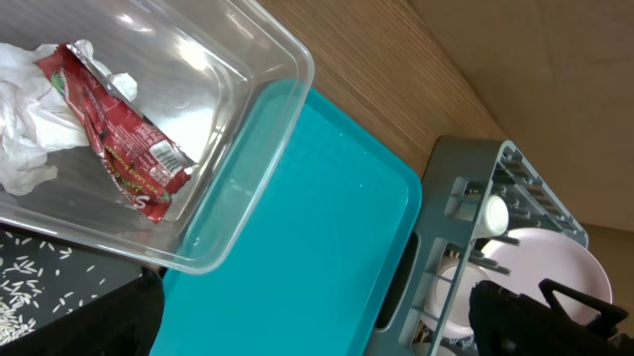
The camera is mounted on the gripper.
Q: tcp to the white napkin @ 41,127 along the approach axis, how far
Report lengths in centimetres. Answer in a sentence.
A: The white napkin @ 41,127 lies ahead of the gripper tips, along the gripper axis, by 13.7 cm.
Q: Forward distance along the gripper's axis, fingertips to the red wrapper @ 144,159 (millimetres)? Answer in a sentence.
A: The forward distance from the fingertips along the gripper's pointing direction to the red wrapper @ 144,159 is 172 mm.
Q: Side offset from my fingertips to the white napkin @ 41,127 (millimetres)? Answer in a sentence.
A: The left-right offset of the white napkin @ 41,127 with respect to the end effector is 187 mm left.
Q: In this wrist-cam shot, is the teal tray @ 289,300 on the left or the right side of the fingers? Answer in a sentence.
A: To center on the teal tray @ 289,300, the arm must translate left.
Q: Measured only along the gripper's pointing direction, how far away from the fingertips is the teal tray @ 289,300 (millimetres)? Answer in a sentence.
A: The axial distance from the jaws to the teal tray @ 289,300 is 212 mm.
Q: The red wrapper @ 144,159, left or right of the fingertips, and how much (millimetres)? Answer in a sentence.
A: To line the gripper up with the red wrapper @ 144,159, it needs to move 143 mm left.
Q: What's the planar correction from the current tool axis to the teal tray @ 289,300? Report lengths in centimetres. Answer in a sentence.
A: Aligning the claw with the teal tray @ 289,300 in the tool frame takes 3.4 cm left and 22.9 cm down.
